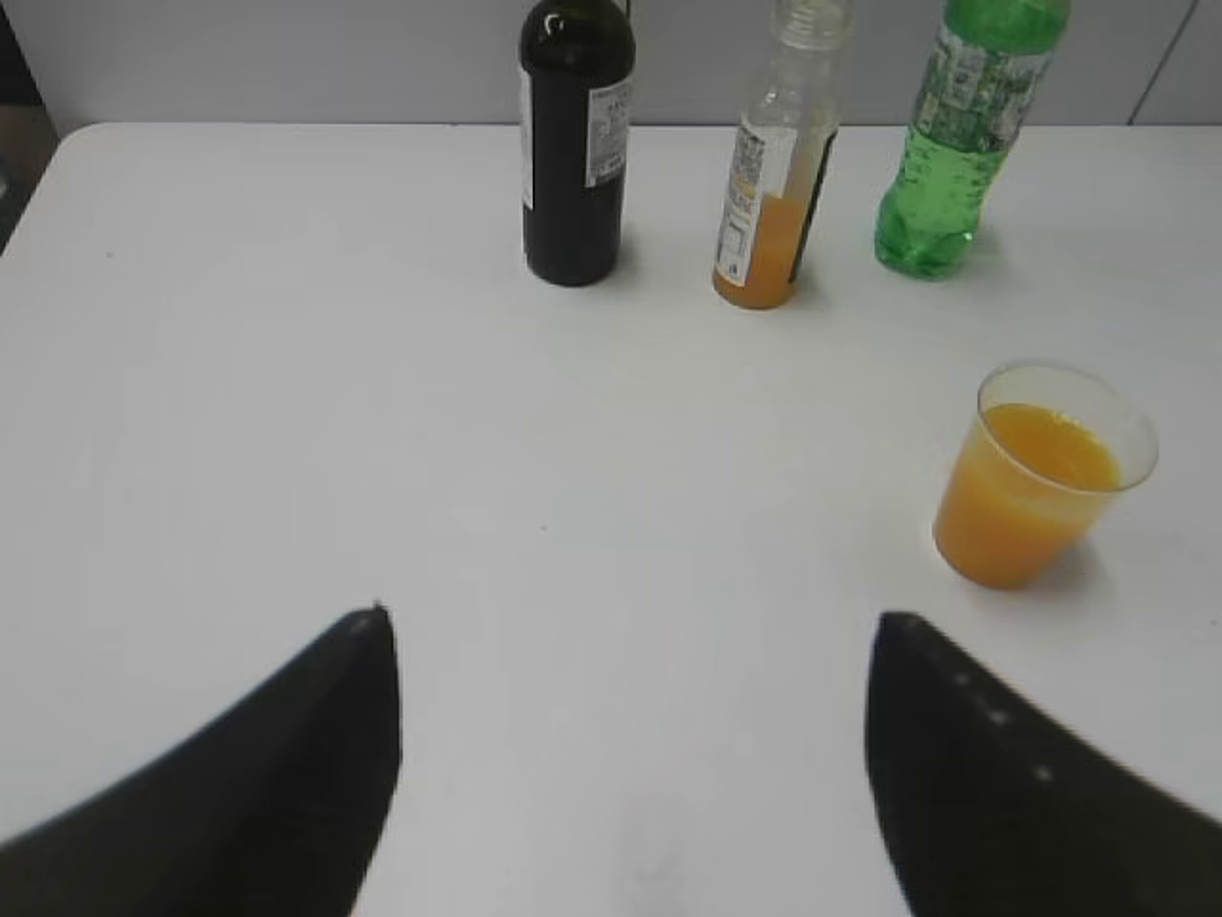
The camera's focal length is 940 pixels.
Q1. Once the picture is rotated 180 degrees, which would have the smaller top-origin y pixel value, the NFC orange juice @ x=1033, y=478 or the bottle @ x=990, y=58?
A1. The NFC orange juice.

Q2. Which way does the NFC orange juice travel if it's shoved inward, toward the photo's middle, left or right?
A2. Left.

